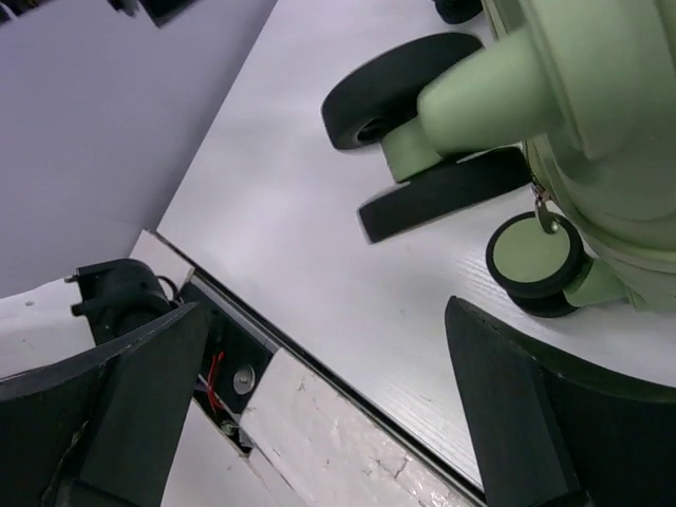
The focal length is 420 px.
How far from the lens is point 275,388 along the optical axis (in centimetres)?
39.8

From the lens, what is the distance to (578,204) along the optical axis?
0.155 metres

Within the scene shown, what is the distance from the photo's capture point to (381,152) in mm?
420

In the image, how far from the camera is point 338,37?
1.758 ft

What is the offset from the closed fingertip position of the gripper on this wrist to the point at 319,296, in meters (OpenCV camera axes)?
(-0.015, 0.019, 0.256)

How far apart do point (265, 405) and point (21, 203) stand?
17.60 inches

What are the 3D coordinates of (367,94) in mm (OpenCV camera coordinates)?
(8, -46, 119)

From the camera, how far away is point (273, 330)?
428mm

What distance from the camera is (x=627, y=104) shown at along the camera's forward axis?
3.54 inches

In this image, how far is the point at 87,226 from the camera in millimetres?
619

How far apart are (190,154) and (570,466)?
708 millimetres

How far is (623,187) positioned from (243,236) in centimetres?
44.4

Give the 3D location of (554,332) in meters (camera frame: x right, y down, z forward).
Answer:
(0.140, 0.049, 0.271)

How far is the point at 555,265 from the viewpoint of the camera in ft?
0.792

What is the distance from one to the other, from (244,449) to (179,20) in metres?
0.593

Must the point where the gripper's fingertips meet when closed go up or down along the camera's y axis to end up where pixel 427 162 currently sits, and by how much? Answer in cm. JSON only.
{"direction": "up", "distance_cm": 4.7}

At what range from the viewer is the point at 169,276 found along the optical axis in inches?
22.85

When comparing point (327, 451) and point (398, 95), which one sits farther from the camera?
point (327, 451)

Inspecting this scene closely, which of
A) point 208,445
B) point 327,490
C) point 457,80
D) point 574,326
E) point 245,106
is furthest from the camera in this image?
point 245,106

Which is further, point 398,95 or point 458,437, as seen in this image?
point 458,437

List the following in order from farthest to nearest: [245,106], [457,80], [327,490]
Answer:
[245,106] → [327,490] → [457,80]

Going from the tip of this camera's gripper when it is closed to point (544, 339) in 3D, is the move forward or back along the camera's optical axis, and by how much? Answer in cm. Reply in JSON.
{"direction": "forward", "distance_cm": 12.4}

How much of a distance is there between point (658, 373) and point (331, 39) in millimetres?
506

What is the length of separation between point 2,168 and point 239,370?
1.360 feet

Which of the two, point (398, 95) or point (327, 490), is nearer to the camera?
point (398, 95)

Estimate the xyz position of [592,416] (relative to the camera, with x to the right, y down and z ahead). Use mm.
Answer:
(39, 25, 64)

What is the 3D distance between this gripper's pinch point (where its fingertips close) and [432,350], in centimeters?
19.2
